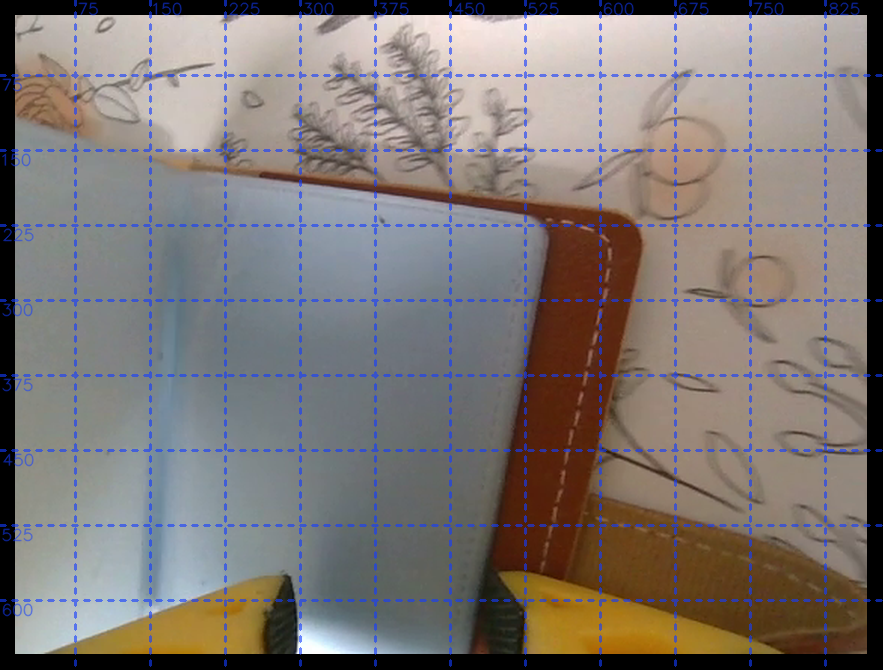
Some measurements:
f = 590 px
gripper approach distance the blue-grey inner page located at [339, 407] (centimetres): 1.6
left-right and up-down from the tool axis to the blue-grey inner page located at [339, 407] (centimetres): left 0.9, then up 2.6
